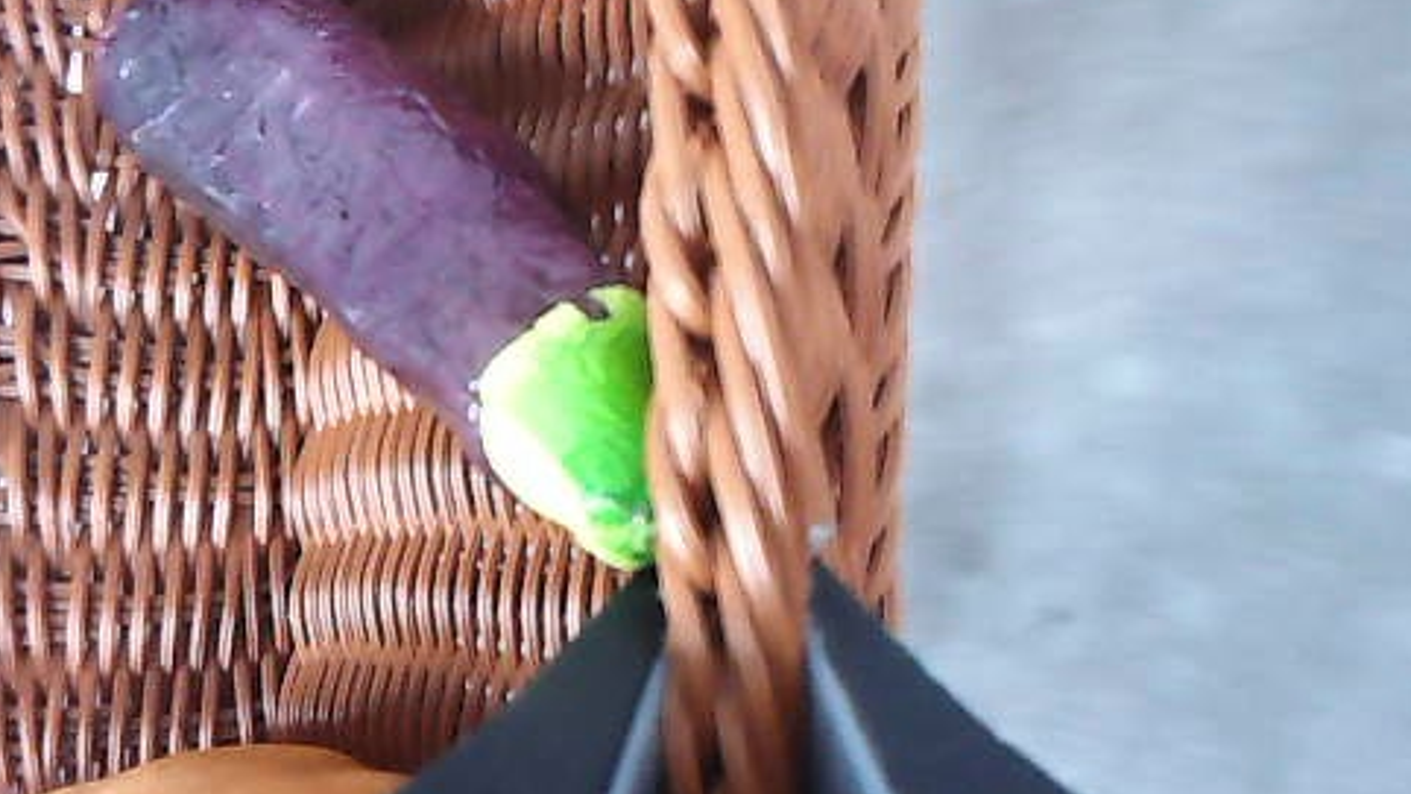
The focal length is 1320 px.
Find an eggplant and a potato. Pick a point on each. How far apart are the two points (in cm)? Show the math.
Eggplant: at (349, 194), depth ≈ 19.9 cm
Potato: at (203, 792), depth ≈ 21.7 cm
Difference across the image ≈ 10.0 cm
Depth difference = 21.7 - 19.9 = 1.8 cm
Straight-line distance = √(difference across the image² + depth difference²) = √(10.0² + 1.8²) = 10.2 cm
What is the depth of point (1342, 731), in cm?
27.5
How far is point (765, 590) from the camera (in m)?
0.110
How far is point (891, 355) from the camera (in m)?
0.163
